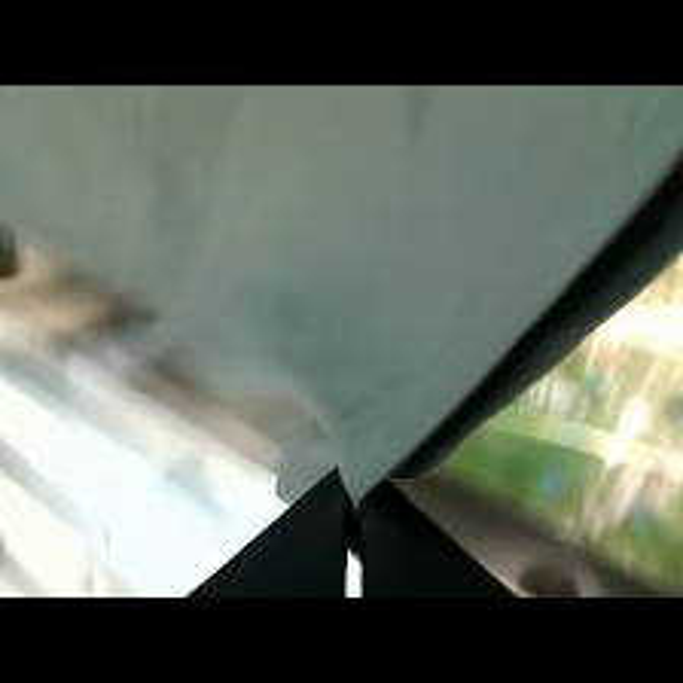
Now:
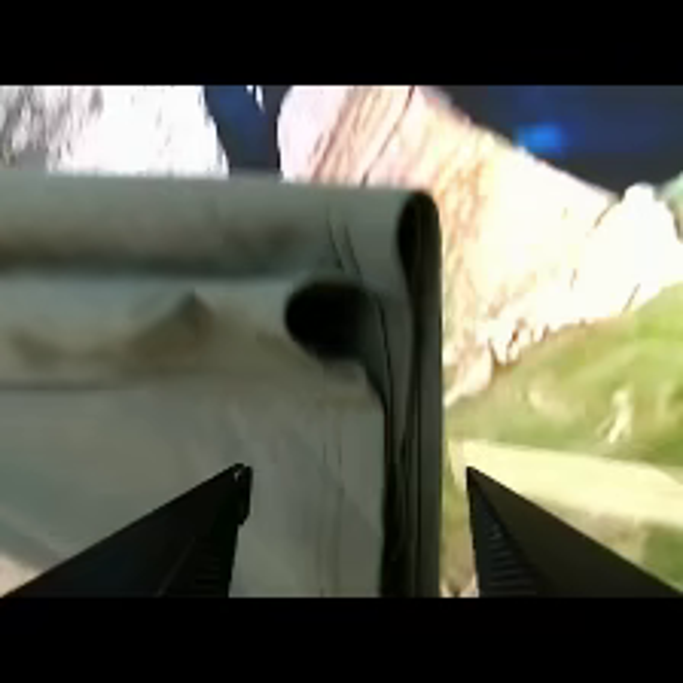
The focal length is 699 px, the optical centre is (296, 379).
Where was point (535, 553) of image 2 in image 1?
on the gripper
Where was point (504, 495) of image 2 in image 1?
on the gripper
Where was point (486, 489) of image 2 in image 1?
on the gripper
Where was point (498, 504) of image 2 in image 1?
on the gripper
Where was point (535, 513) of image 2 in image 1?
on the gripper
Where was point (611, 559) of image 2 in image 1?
on the gripper
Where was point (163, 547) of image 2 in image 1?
on the gripper
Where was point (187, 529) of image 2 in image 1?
on the gripper
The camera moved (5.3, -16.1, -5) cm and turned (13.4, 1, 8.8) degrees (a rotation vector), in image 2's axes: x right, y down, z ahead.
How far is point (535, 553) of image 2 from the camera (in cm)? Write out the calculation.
Same point in image 1: it moves with the camera, so can't triangulate
Depth by eye ≈ 12.0 cm
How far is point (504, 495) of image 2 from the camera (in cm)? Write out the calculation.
Same point in image 1: it moves with the camera, so can't triangulate
Depth by eye ≈ 14.7 cm
